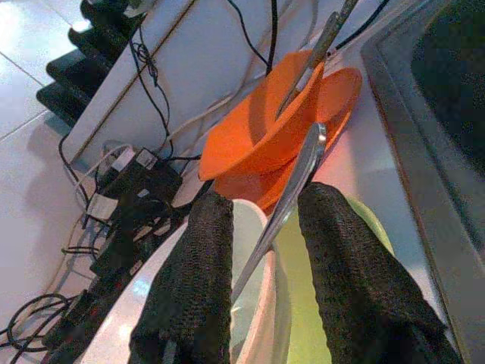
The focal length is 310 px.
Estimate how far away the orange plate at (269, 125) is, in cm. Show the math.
Physical span ≈ 12.4 cm
Edges: (221, 175), (321, 74)
Span in the image = √((321 − 221)² + (175 − 74)²) = 142 px
Depth = focal length × physical span / span in the image = 310 × 12.4 / 142 = 27.1 cm
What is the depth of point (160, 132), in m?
0.59
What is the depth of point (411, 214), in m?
0.17
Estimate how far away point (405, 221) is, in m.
0.17
